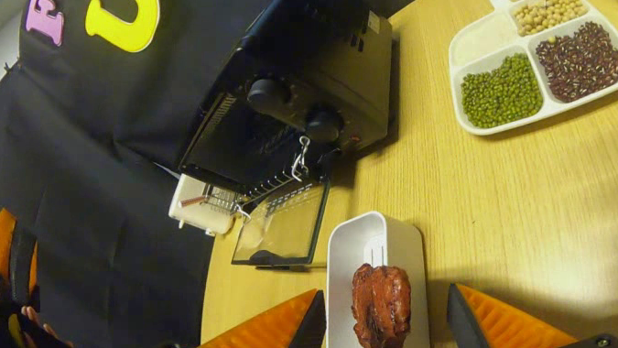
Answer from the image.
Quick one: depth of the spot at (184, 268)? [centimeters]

127.0 cm.

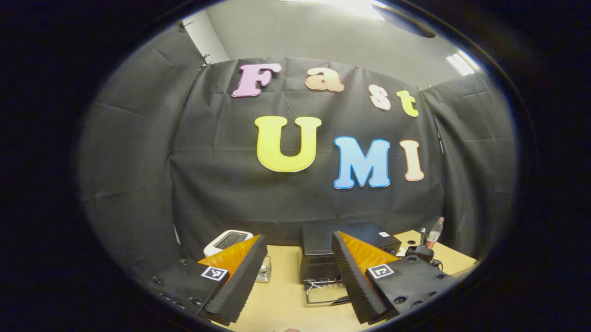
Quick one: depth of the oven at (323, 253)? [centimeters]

36.0 cm.

